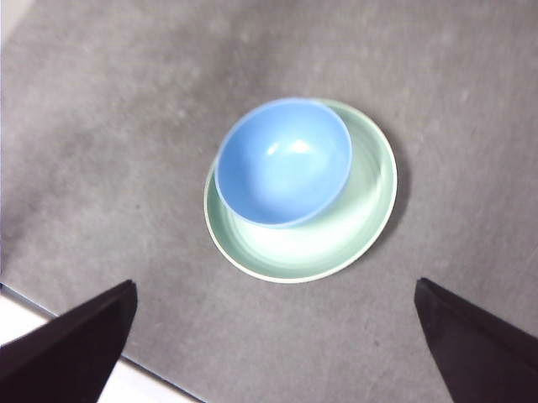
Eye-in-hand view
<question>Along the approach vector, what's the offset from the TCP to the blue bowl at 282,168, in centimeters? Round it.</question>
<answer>Approx. 30cm</answer>
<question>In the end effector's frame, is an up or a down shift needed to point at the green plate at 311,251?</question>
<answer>Down</answer>
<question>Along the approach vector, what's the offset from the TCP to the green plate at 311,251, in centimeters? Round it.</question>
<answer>Approx. 23cm</answer>
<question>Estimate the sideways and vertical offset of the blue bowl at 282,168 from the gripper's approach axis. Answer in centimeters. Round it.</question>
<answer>1cm to the right; 5cm down</answer>
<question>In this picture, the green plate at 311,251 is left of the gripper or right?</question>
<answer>Right</answer>
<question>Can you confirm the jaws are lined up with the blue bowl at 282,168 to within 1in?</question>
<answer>No</answer>
